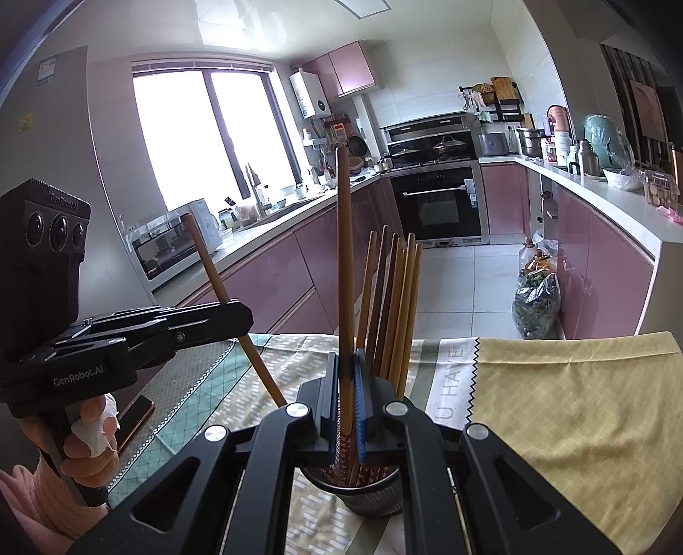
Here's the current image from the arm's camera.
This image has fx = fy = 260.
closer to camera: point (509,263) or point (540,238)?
point (540,238)
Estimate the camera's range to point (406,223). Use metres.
2.33
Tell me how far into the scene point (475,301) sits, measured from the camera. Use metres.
1.51
